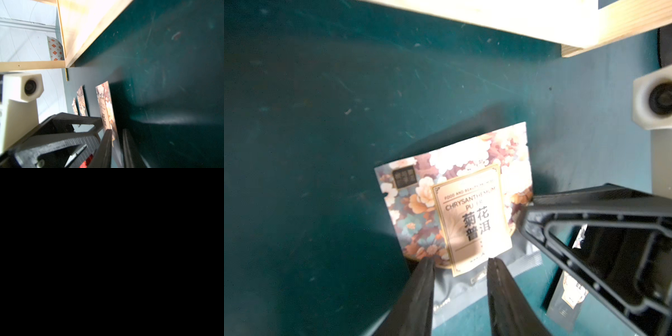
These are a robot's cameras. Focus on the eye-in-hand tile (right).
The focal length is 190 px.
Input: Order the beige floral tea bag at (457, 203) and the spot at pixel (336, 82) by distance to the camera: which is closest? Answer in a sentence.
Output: Between the beige floral tea bag at (457, 203) and the spot at pixel (336, 82), the lens is nearest to the spot at pixel (336, 82).
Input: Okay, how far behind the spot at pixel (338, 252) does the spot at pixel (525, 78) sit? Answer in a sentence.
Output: How much farther the spot at pixel (525, 78) is than the spot at pixel (338, 252) from the camera: 3.9 cm.
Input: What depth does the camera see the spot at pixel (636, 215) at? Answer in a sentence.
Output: Relative to the camera, the spot at pixel (636, 215) sits at a depth of 8.9 cm.
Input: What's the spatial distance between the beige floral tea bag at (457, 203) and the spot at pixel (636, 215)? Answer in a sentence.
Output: The estimated distance from the spot at pixel (636, 215) to the beige floral tea bag at (457, 203) is 9.1 cm.
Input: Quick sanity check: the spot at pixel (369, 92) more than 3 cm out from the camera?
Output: Yes.
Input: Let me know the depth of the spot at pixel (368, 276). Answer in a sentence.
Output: Measured from the camera, the spot at pixel (368, 276) is 8.4 cm away.
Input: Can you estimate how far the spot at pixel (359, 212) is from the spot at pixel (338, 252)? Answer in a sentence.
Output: The vector from the spot at pixel (338, 252) to the spot at pixel (359, 212) has a length of 1.6 cm.
